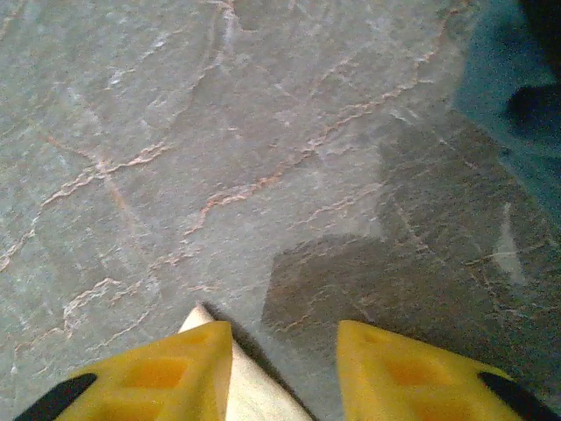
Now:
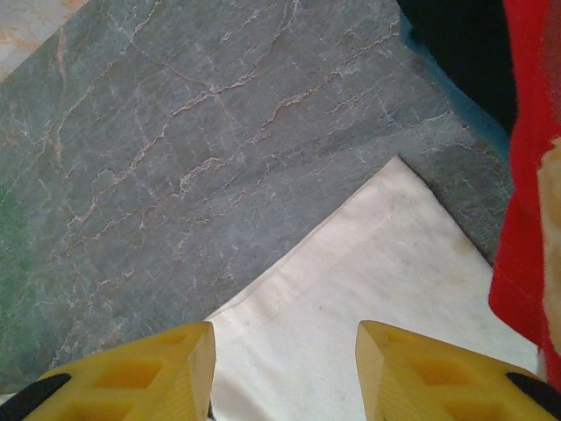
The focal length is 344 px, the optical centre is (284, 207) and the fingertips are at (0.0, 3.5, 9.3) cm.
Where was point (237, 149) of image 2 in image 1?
[147, 271]
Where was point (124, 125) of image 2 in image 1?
out of view
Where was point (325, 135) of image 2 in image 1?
[295, 263]
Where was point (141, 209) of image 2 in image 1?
[11, 344]
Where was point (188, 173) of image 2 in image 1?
[74, 298]
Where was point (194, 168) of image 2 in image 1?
[82, 293]
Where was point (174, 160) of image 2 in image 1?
[53, 275]
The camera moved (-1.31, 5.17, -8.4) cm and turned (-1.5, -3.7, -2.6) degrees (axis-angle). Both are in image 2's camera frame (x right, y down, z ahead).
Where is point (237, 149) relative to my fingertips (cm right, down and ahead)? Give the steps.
Same point in image 1: (147, 271)
Lens distortion: small
With the camera's turn undone = (147, 271) rotated by (1.5, 3.7, 2.6) degrees = (170, 255)
Disparity in y = 255 - 149 = 106 px
Pixels from centre = 255 - 207 = 48 px
Depth = (focal length * move down - pixels from centre * move ahead) / disparity = (344 * 5.17 - 48 * (-8.4)) / 106 = (1778.48 - (-403.2)) / 106 = 2181.68 / 106 = 20.6 cm
Right of the camera = (x - centre x) * depth / focal length = (237 - 284) * 20.6 / 344 = -2.8 cm
Down from the camera = (y - centre y) * depth / focal length = (149 - 207) * 20.6 / 344 = -3.5 cm
Offset = (right, down, depth) - fingertips = (-2.8, -3.5, 20.6) - (0.0, 3.5, 9.3) = (-2.8, -7.0, 11.3) cm
Between the fingers? no
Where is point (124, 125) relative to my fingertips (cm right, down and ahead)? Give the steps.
Same point in image 1: out of view, so can't triangulate
Depth by eye ~ 24.6 cm
Right of the camera = (x - centre x) * depth / focal length = (124 - 284) * 24.6 / 344 = -11.4 cm
Down from the camera = (y - centre y) * depth / focal length = (125 - 207) * 24.6 / 344 = -5.9 cm
Offset = (right, down, depth) - fingertips = (-11.4, -5.9, 24.6) - (0.0, 3.5, 9.3) = (-11.4, -9.4, 15.3) cm
Between the fingers? no
